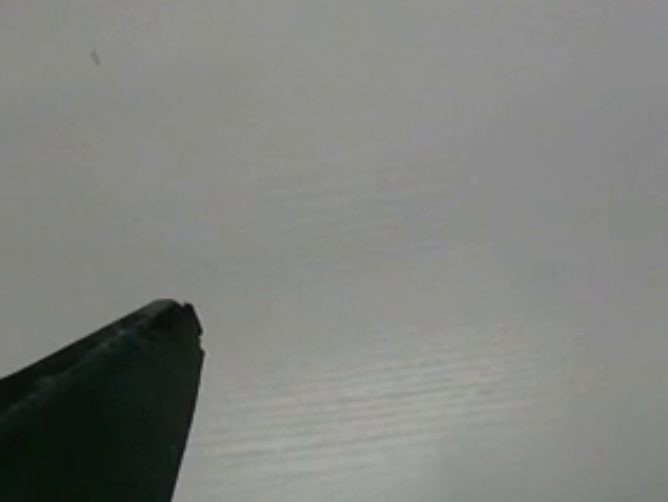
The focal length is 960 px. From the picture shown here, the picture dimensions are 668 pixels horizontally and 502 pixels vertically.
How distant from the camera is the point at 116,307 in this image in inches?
14.52

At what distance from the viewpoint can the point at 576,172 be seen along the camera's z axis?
0.337m

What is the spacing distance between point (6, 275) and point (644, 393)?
0.238 m

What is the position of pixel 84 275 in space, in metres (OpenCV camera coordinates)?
(-0.090, 0.009, 0.374)

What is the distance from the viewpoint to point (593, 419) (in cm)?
31.9

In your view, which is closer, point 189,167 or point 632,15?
point 632,15

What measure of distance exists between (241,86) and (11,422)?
11.19 inches

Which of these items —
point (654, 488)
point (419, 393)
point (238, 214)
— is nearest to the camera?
point (654, 488)

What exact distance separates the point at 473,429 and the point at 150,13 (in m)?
0.205

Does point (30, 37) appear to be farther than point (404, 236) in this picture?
Yes

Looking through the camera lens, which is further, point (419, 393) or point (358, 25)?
point (358, 25)

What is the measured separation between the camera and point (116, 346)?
0.128m

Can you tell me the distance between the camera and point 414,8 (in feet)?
1.197

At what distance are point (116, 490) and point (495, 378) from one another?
0.724ft

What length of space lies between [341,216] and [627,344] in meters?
0.113

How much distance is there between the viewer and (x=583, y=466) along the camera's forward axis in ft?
1.039

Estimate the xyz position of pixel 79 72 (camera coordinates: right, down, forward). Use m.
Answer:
(-0.098, -0.070, 0.393)

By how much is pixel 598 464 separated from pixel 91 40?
0.252m

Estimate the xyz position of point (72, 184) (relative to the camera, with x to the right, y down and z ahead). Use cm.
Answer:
(-9.7, -2.5, 38.3)

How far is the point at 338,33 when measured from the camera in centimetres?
37.0

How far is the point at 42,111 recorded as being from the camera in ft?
1.288

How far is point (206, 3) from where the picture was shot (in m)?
0.386

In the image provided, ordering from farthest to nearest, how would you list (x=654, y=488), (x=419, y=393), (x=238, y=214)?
(x=238, y=214) → (x=419, y=393) → (x=654, y=488)
